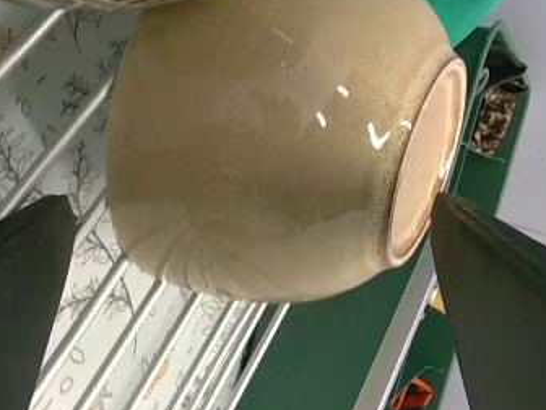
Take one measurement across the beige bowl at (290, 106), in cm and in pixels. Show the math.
True size ≈ 9.2 cm
Edges: (113, 214), (452, 53)
Size in the image = sqrt((452 - 113)^2 + (214 - 53)^2) = 375 px
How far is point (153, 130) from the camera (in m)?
0.14
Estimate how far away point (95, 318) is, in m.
0.24
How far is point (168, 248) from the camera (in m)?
0.16
